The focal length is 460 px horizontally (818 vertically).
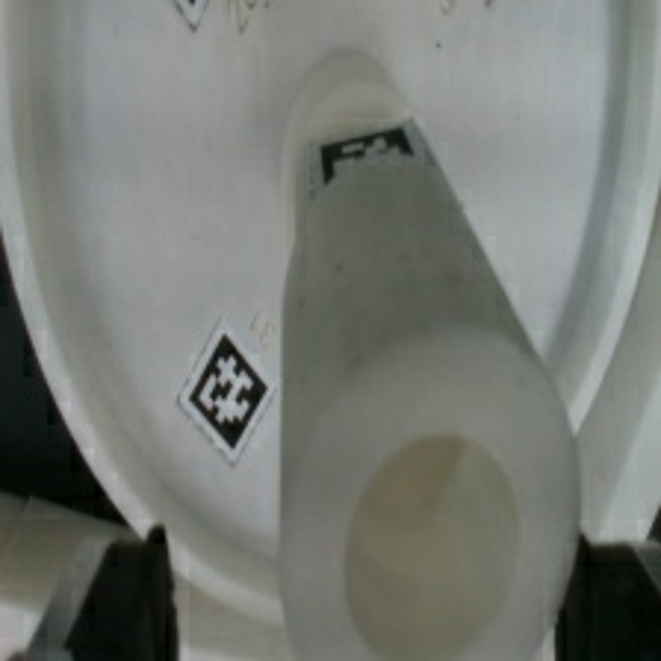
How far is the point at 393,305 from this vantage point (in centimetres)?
6.3

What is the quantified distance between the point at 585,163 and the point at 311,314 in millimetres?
127

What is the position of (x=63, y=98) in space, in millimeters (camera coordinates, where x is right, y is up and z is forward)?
(-78, 36, 134)

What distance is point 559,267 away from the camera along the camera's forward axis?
16.7 centimetres

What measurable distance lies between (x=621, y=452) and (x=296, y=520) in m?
0.145

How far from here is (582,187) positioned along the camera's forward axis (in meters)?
0.160

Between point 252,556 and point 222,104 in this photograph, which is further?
point 252,556

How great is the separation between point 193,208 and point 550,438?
4.54 inches

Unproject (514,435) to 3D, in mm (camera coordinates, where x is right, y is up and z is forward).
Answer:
(24, -8, 62)

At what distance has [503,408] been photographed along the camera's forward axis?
0.199 ft

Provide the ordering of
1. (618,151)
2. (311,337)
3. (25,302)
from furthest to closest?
1. (618,151)
2. (25,302)
3. (311,337)

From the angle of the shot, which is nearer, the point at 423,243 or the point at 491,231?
the point at 423,243

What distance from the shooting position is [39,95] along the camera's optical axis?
5.22 inches

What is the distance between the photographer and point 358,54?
141mm

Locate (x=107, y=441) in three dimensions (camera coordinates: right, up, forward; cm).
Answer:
(-7.3, -2.1, 15.1)

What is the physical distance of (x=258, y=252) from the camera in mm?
153

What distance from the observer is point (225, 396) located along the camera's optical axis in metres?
0.164

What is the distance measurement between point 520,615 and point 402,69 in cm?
10.1

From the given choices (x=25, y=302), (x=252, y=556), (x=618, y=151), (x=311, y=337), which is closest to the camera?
(x=311, y=337)

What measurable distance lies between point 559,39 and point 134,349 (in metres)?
0.148

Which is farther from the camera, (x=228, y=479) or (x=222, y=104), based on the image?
(x=228, y=479)

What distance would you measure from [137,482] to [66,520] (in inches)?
1.52

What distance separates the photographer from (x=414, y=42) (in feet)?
0.468
